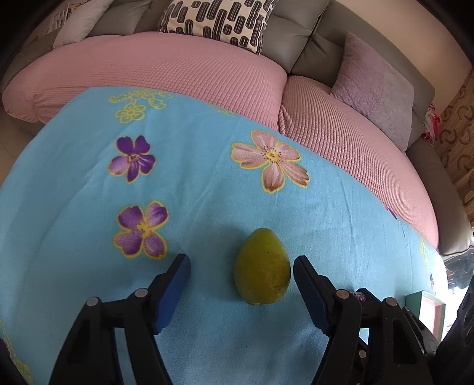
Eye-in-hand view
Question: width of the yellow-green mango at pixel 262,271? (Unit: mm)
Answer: 37 millimetres

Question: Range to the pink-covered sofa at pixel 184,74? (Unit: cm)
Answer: 24.4 centimetres

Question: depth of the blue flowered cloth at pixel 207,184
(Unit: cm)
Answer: 14.4 centimetres

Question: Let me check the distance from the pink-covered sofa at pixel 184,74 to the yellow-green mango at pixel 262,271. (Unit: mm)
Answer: 327 millimetres

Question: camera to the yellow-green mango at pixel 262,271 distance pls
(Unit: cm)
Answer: 10.5 centimetres

